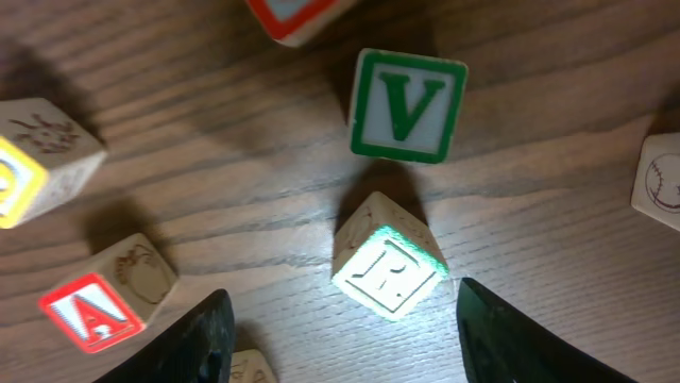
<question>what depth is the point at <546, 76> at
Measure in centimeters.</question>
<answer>12.2 cm</answer>
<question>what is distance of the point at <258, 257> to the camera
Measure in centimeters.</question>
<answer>15.1 cm</answer>
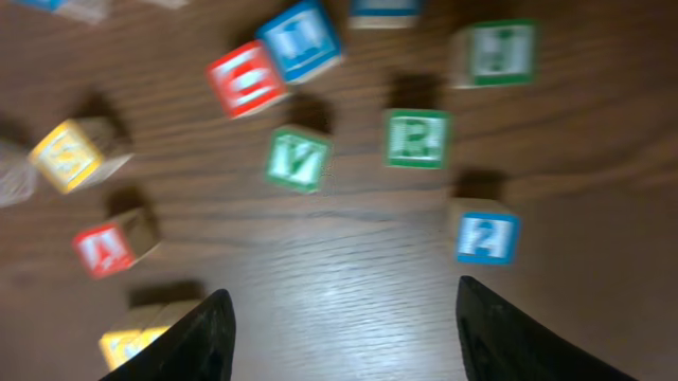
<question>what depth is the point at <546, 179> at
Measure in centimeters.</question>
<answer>21.0 cm</answer>
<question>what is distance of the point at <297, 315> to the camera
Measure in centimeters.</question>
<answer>24.5 cm</answer>
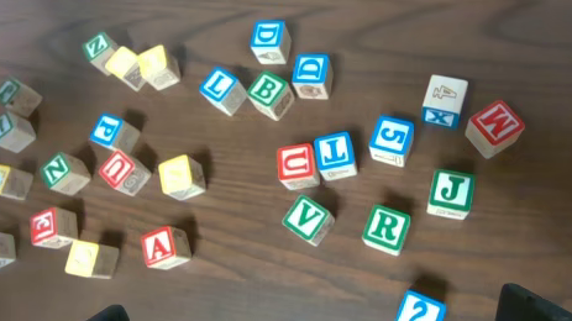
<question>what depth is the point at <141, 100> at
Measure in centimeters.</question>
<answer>45.3 cm</answer>
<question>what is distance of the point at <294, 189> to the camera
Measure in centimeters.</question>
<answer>36.6 cm</answer>
